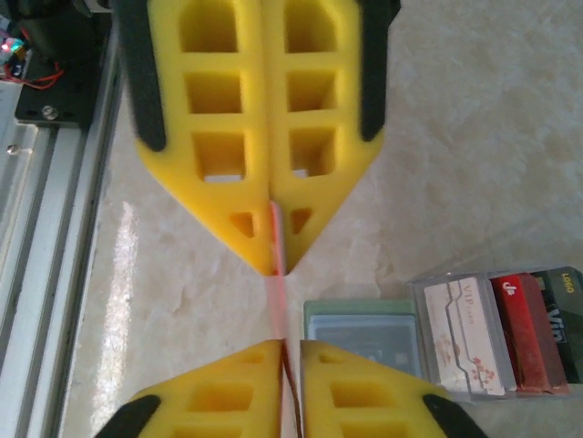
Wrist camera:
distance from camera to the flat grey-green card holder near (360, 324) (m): 0.317
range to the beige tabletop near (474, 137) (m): 0.413
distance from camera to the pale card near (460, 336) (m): 0.297
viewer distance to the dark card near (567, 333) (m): 0.281
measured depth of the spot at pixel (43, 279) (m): 0.312
